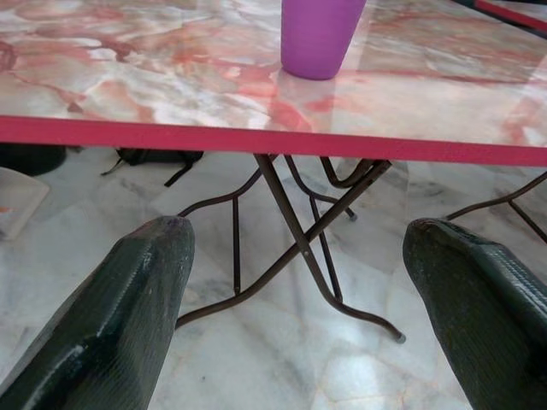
Along the camera's viewing axis, the point at (355, 95) is 0.30 metres out.
Along the camera's viewing axis, the point at (420, 127) is 0.27 metres out.
Along the camera's viewing axis, the point at (123, 278) is 0.06 metres out.
Along the camera's viewing axis, the point at (328, 328) is 0.95 metres out.
Along the camera's viewing axis, the point at (255, 349) is 0.88 metres out.
Along the camera's viewing axis, the point at (479, 366) is 0.07 metres out.
The distance between the lens and the point at (196, 364) is 0.83 metres.
The point at (420, 127) and the point at (196, 364) sit about 0.78 metres from each other.
